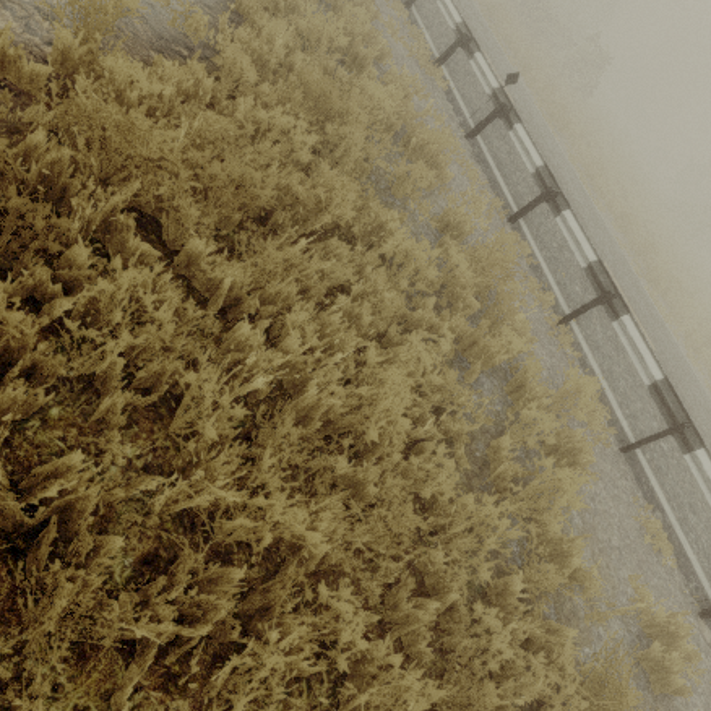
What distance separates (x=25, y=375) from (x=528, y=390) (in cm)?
413

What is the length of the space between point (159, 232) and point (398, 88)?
4.55 meters

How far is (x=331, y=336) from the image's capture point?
3.99 meters

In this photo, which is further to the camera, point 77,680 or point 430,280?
point 430,280

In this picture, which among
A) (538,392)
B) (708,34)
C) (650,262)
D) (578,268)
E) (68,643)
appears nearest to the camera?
(68,643)

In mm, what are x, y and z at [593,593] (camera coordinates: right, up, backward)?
(2216, -2177, -4799)

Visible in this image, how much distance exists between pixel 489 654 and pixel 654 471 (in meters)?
4.81

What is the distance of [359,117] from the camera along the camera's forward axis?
16.7 feet

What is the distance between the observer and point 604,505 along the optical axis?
5822 mm

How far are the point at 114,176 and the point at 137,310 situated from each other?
0.90 m

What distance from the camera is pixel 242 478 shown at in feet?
10.1

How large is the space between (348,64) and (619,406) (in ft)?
20.3

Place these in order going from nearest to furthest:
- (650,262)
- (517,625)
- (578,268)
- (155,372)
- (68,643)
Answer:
1. (68,643)
2. (155,372)
3. (517,625)
4. (578,268)
5. (650,262)

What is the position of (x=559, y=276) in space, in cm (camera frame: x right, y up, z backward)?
(345, 134, -832)

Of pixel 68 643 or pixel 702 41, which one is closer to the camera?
pixel 68 643

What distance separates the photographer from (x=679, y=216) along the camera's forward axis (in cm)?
3391

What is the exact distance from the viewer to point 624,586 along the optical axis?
207 inches

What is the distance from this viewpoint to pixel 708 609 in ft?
19.9

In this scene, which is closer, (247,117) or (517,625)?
(517,625)

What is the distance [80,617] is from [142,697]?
0.43m

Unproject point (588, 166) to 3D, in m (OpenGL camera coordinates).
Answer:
(8.60, 6.98, -17.68)

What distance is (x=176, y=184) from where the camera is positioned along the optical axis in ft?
11.0

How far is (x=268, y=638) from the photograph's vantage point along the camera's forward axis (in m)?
2.55
